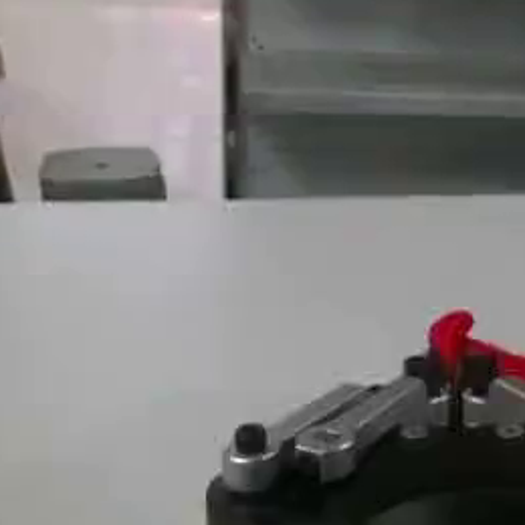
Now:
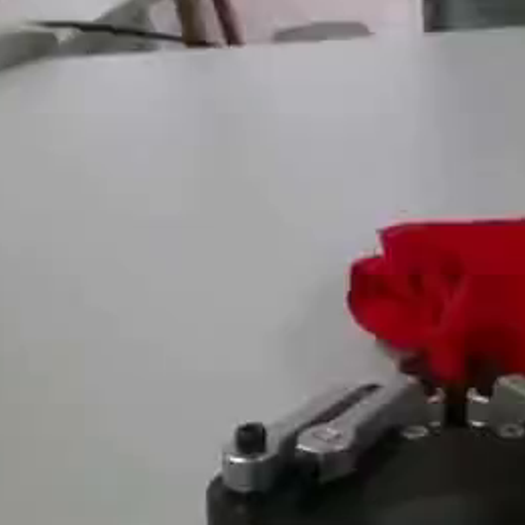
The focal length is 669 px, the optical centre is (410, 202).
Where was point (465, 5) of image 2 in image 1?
[262, 138]
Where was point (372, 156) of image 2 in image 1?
[207, 369]
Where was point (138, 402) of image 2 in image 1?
out of view
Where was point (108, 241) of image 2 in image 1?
out of view
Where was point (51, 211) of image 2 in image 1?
out of view
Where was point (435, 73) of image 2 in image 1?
[266, 252]
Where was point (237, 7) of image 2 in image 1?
out of view
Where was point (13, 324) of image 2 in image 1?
out of view
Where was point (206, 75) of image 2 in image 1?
out of view
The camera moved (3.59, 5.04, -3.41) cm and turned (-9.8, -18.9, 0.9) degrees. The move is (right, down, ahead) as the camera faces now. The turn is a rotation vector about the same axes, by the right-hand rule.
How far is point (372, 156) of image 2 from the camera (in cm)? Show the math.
Same point in image 1: (207, 369)
Lens distortion: small
With the camera's turn undone = (207, 369) rotated by (9.8, 18.9, -0.9) degrees = (438, 247)
Parallax in y = 247 - 156 = 91 px
Pixels from centre = 247 - 202 = 45 px
Depth = (focal length * move down - pixels from centre * move ahead) / parallax = (669 * 5.04 - 45 * (-3.41)) / 91 = (3371.76 - (-153.45)) / 91 = 3525.21 / 91 = 38.7 cm
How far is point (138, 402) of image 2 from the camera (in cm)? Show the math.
Same point in image 1: out of view, so can't triangulate
Depth by eye ≈ 23.4 cm
